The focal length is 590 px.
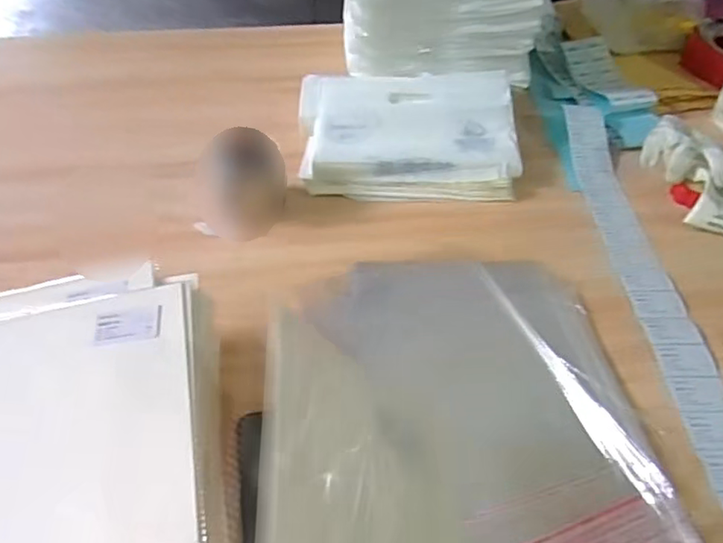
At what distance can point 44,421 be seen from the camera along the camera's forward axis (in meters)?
0.477

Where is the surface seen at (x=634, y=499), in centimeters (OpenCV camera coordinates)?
(23.6, 19.7, 50.9)

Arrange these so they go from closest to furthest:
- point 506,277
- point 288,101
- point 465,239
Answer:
point 506,277, point 465,239, point 288,101

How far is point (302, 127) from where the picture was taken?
92.5 cm

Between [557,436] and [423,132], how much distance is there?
49.4 cm

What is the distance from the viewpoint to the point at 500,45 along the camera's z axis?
91.2 cm

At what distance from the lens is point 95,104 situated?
0.978 metres

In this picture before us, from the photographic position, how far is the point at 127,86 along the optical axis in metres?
1.014

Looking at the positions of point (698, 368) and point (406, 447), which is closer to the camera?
point (406, 447)

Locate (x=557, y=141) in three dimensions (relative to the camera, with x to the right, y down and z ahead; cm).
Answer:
(30.4, -20.1, 91.1)

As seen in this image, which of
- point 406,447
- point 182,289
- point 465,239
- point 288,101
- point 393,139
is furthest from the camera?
point 288,101

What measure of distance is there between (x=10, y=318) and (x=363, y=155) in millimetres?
500

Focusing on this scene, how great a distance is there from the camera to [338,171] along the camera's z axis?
2.756 feet

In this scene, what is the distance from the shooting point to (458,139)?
869 mm

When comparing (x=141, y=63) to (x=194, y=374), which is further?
(x=141, y=63)

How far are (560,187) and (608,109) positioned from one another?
8.08 inches

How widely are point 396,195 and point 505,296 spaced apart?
0.778 ft

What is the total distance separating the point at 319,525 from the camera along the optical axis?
1.427ft

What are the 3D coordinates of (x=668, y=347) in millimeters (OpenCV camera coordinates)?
(333, 82, 640)

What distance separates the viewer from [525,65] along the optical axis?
0.945 meters

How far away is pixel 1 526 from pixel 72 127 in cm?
69.3

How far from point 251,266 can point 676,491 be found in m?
0.512

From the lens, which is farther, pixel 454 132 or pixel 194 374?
pixel 454 132
